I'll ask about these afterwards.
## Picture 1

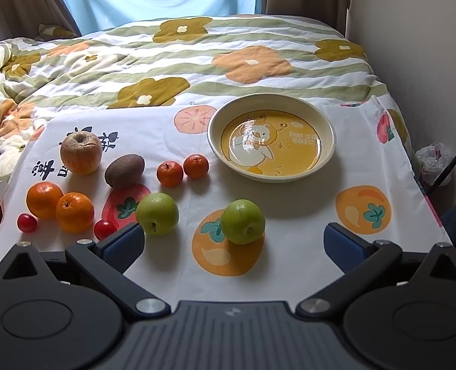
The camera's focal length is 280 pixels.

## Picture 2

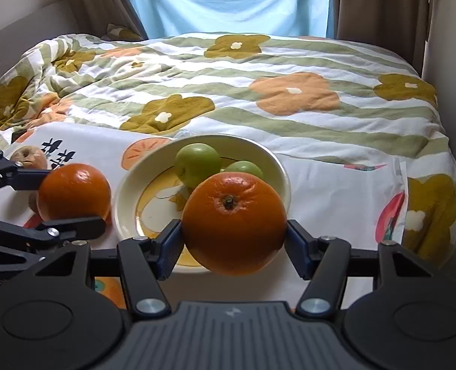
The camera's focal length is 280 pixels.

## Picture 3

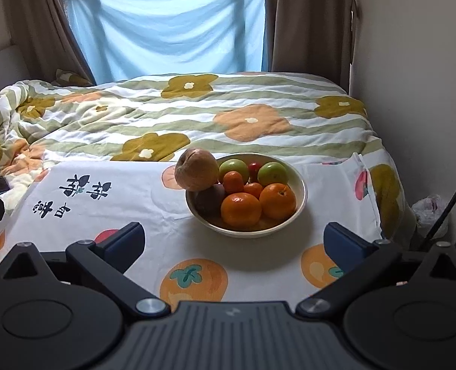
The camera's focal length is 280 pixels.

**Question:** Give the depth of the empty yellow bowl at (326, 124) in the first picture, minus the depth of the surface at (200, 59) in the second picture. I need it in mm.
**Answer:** -675 millimetres

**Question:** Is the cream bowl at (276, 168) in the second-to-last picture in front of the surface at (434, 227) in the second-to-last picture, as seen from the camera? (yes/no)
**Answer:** Yes

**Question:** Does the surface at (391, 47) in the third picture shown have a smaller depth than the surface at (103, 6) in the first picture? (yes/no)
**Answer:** Yes

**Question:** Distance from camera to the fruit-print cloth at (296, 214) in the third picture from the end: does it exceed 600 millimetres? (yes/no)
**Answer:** No

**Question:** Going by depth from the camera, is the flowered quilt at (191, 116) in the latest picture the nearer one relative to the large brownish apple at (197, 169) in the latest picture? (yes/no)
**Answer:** No

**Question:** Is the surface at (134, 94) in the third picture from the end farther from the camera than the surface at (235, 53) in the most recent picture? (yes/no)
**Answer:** No

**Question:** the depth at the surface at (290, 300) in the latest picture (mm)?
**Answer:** Around 348 millimetres

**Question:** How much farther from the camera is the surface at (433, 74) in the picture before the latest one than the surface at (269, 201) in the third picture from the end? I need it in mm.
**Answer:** 552 millimetres

